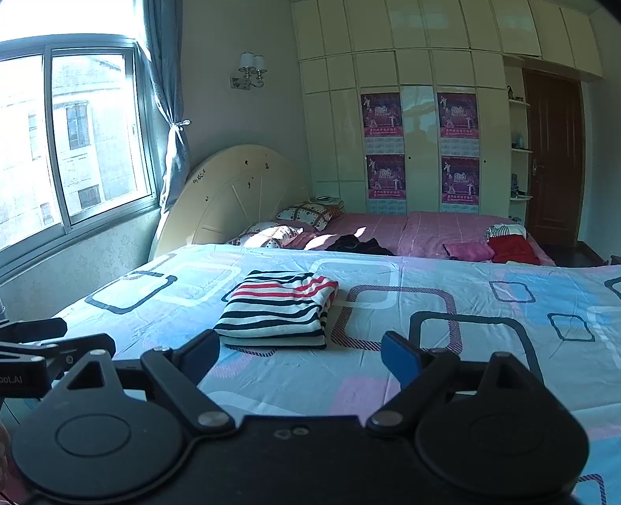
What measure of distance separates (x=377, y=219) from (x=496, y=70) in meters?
1.920

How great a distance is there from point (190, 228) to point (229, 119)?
0.856m

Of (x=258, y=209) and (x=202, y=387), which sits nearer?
(x=202, y=387)

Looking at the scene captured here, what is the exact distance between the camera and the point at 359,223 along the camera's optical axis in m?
2.307

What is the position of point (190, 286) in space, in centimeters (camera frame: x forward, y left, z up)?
(80.0, 34.6, -9.7)

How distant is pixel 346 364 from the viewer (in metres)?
0.468

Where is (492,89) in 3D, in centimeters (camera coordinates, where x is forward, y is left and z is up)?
(206.6, -170.7, 154.6)

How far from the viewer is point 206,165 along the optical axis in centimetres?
159.3

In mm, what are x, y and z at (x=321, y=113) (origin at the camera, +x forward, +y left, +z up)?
(2778, -123, 1420)

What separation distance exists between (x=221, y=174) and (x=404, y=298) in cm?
144.5

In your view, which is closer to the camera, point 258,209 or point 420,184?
point 258,209

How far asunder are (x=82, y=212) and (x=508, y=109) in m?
3.300

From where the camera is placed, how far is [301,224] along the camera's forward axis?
2138 millimetres

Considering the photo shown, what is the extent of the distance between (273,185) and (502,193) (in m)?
2.187

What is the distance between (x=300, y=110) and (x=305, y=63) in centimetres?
53.6

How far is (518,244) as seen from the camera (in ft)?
4.494

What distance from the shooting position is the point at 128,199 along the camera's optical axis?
4.206 feet

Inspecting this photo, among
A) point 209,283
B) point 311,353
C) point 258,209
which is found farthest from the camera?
point 258,209

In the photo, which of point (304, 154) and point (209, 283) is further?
point (304, 154)

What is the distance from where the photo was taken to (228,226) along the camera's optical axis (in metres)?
1.824

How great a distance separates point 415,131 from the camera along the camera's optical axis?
8.332 feet

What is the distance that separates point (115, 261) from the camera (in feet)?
3.831

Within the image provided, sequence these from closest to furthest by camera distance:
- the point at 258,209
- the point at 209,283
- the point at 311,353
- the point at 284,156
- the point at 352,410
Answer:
the point at 352,410 → the point at 311,353 → the point at 209,283 → the point at 258,209 → the point at 284,156
